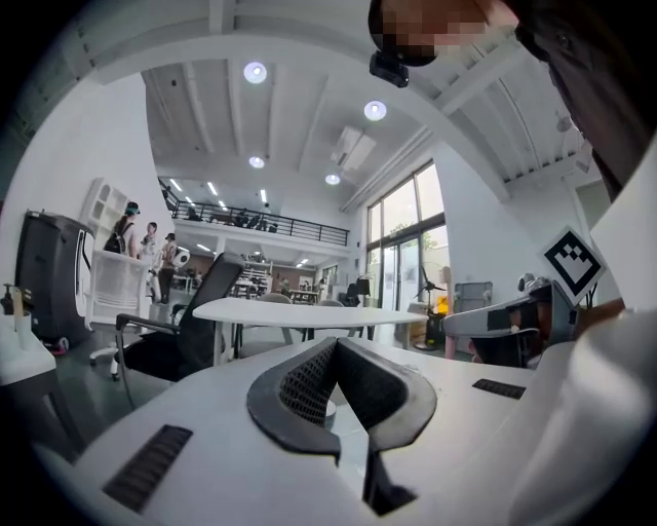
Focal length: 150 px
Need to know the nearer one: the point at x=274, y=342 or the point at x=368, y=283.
the point at x=274, y=342
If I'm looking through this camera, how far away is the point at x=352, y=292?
16.9 ft
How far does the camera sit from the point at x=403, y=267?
13.4 ft
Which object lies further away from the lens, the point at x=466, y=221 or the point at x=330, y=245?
the point at x=330, y=245
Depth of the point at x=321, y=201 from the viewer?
21.1 ft
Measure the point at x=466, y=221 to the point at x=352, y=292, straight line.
12.6 ft
